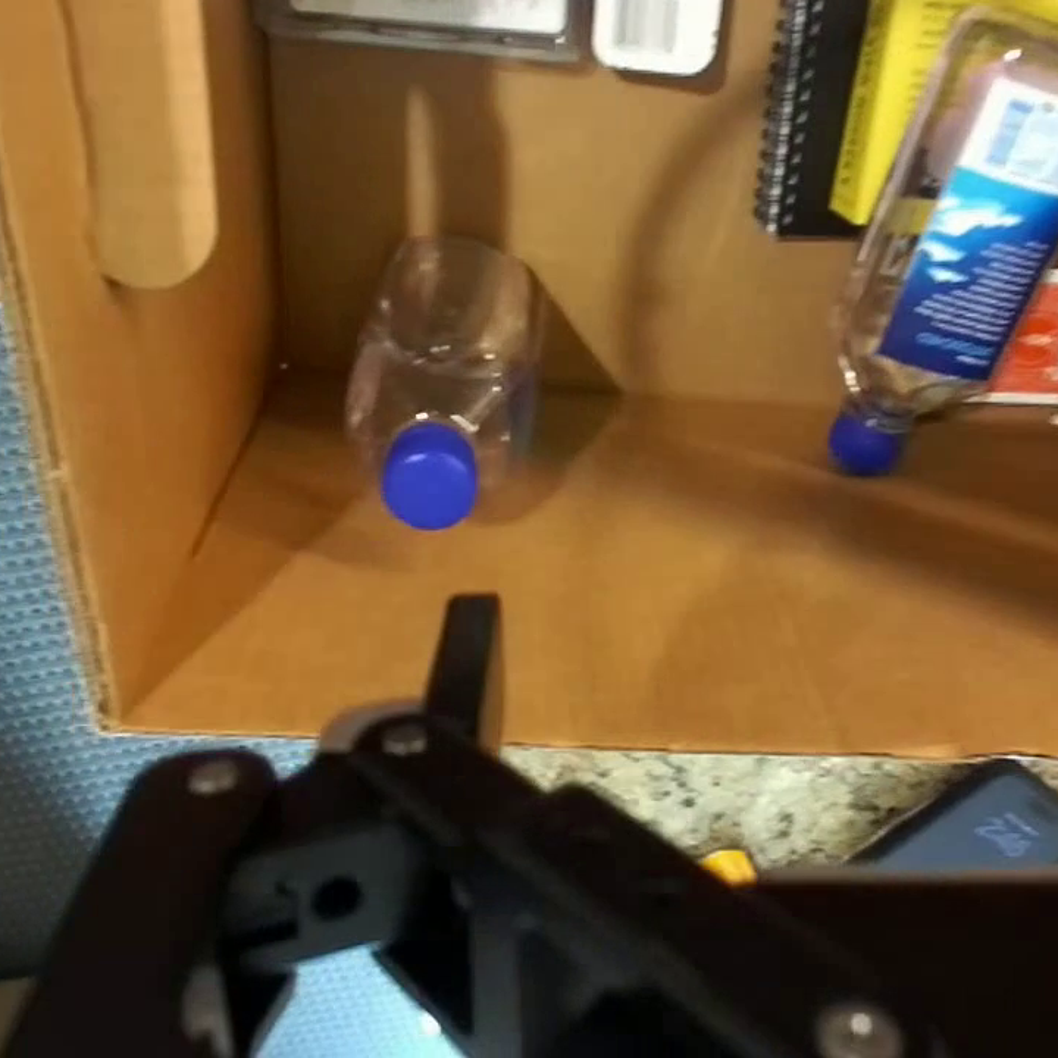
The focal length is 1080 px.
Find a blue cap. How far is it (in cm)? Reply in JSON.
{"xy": [431, 479], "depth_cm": 33.5}
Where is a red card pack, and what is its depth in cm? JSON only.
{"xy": [1055, 346], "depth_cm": 48.3}
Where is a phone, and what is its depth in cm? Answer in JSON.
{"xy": [982, 825], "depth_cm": 51.0}
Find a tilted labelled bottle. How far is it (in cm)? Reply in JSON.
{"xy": [973, 281], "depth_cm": 39.3}
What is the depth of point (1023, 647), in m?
0.337
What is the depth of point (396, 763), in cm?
11.1
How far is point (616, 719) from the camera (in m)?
0.296
